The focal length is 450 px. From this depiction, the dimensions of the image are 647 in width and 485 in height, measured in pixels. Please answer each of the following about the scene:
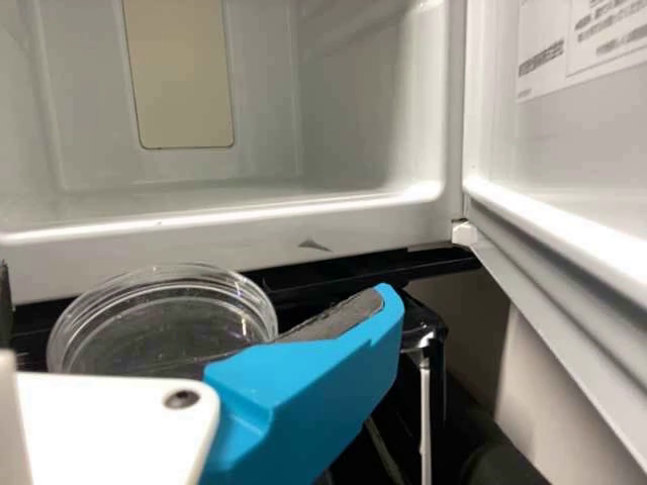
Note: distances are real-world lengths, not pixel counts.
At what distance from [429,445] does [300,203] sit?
177 millimetres

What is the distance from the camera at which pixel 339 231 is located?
0.957ft

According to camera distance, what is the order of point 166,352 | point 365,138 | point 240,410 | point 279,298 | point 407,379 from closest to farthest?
point 240,410 < point 166,352 < point 279,298 < point 407,379 < point 365,138

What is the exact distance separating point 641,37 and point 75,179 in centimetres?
48.8

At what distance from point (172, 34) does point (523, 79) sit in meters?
0.413

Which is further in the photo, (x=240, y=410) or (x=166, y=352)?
(x=166, y=352)

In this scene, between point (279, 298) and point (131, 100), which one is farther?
point (131, 100)

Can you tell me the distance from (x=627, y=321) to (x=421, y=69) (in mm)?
264

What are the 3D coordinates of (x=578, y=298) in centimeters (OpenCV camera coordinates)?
(6.7, 1.5, 12.0)

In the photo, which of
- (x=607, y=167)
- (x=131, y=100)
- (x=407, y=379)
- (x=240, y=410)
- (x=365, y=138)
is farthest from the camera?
(x=131, y=100)

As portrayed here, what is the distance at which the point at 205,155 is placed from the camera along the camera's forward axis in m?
0.516

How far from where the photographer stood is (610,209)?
0.111m

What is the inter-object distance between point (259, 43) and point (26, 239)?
1.212ft

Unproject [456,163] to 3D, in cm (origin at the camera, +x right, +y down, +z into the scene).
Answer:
(9.1, -5.4, 31.2)

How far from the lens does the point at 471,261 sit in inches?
12.64

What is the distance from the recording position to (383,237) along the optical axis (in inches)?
12.03

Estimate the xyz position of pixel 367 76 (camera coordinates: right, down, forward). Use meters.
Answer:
(0.039, -0.143, 0.395)

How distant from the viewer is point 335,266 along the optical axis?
11.69 inches

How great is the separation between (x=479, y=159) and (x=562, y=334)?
0.151 meters

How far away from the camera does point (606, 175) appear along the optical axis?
113 millimetres

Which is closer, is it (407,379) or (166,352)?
(166,352)

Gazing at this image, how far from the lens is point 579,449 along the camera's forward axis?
0.924 feet

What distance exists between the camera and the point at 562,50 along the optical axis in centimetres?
13.8
